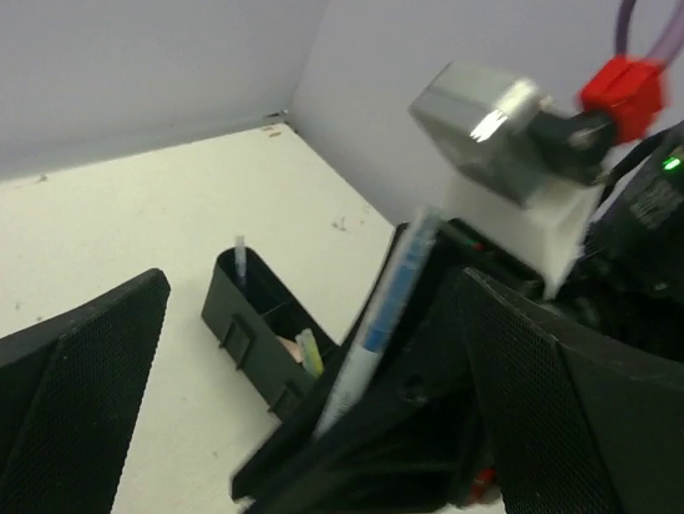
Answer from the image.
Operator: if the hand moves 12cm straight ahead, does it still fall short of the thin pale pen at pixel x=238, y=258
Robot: Yes.
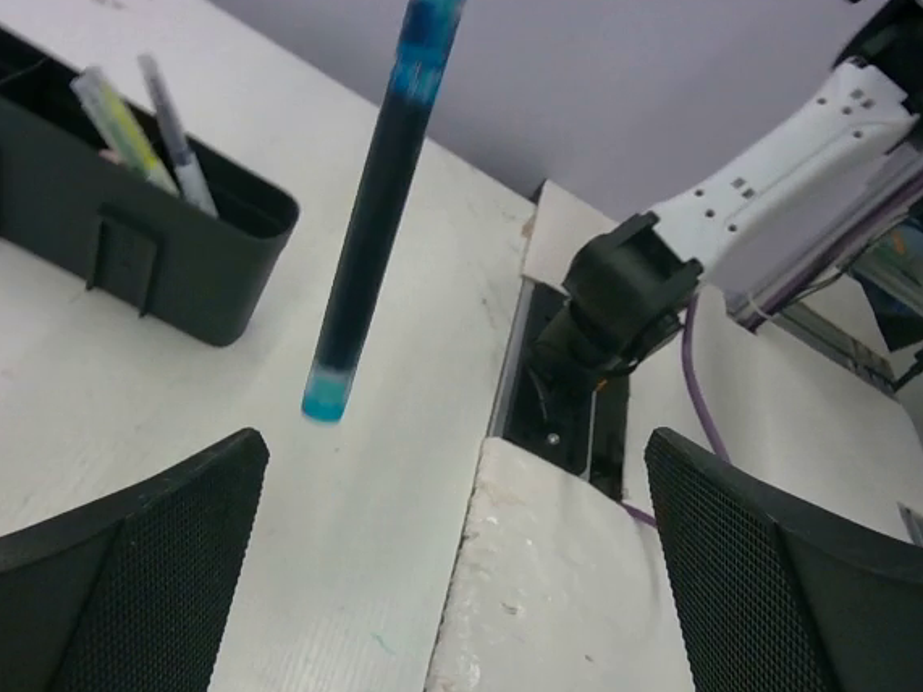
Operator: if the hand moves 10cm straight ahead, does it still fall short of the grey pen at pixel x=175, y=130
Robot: Yes.
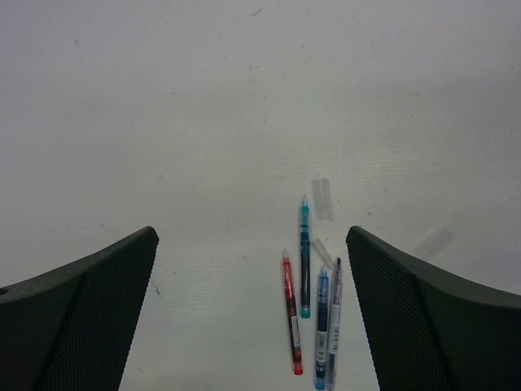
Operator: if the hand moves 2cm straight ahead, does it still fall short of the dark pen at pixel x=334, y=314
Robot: Yes.
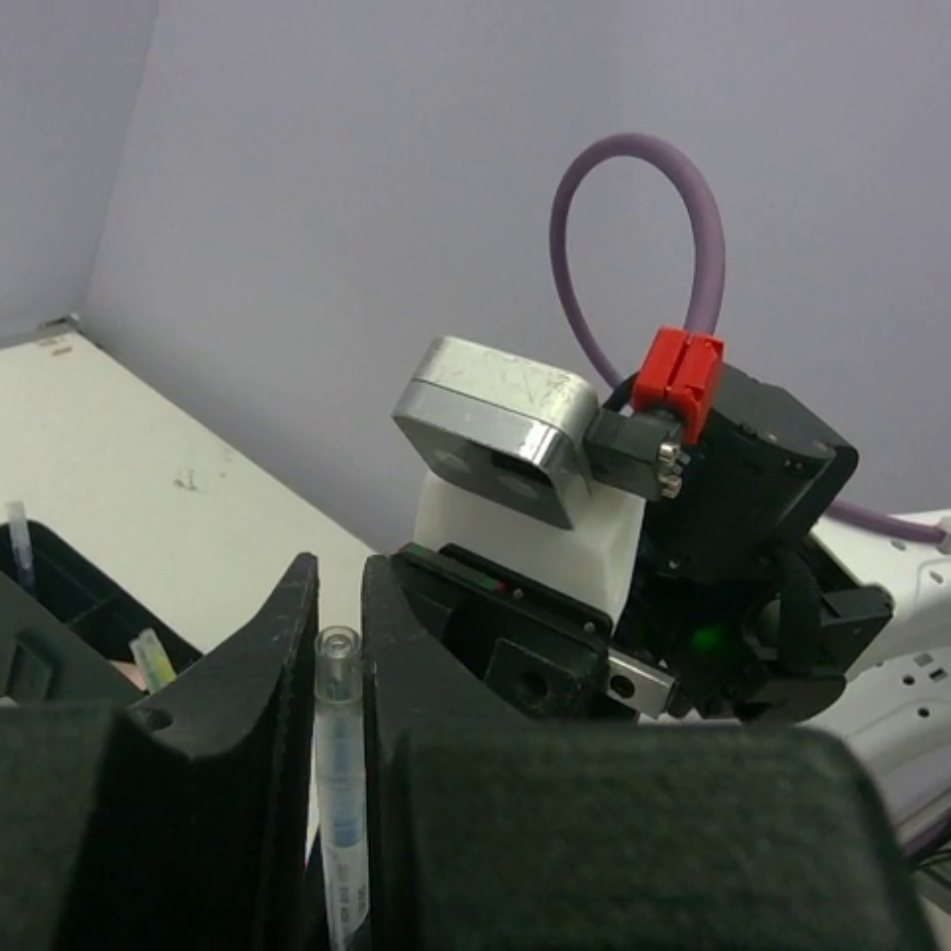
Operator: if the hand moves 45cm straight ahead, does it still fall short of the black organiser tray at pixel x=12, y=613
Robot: No.
